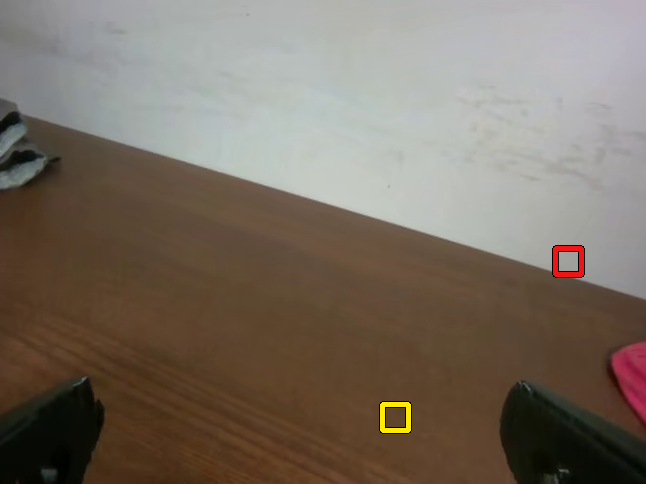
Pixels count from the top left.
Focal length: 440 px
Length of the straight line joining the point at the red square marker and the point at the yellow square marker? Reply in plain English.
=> Roughly 394 mm in a straight line.
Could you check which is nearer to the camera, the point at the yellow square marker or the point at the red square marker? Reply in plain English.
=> That's the point at the yellow square marker.
